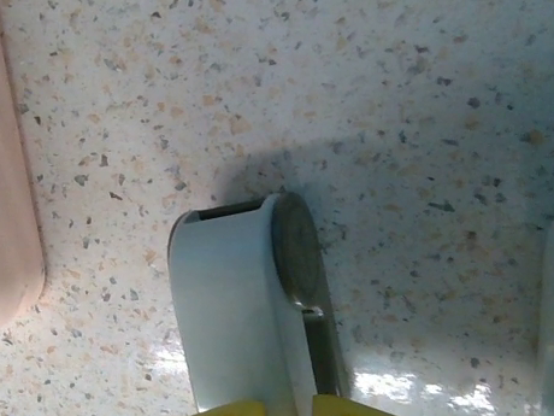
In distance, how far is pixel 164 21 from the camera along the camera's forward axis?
0.120 meters

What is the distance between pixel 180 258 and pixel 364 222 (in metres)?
0.044

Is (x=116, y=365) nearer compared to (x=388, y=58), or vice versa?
(x=388, y=58)

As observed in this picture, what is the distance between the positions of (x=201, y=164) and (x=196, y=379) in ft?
0.180

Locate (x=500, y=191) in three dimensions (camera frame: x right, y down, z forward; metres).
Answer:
(0.048, -0.004, 0.101)

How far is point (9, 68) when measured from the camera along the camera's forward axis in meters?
0.136

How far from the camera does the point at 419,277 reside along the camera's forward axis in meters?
0.109

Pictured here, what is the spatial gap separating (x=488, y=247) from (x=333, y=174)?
1.51 inches

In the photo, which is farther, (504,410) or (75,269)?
(75,269)

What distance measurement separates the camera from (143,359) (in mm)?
137

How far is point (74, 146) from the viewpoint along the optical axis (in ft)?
0.437

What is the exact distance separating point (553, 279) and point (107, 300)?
0.115 meters

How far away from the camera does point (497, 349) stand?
106 mm

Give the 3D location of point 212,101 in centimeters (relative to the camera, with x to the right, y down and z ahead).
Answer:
(-1.6, -2.6, 11.9)

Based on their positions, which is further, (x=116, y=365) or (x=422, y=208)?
(x=116, y=365)

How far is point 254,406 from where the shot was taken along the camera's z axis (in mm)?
81

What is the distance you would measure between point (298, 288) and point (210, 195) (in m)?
0.041

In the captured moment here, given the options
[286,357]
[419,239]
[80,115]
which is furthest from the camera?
[80,115]

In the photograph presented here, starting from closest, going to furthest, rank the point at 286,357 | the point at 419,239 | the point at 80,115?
the point at 286,357 → the point at 419,239 → the point at 80,115

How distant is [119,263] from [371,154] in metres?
0.077

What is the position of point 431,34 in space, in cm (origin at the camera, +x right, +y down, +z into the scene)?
(3.2, -3.6, 10.1)

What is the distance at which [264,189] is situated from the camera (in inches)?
4.64

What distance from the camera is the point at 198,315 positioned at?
90 mm
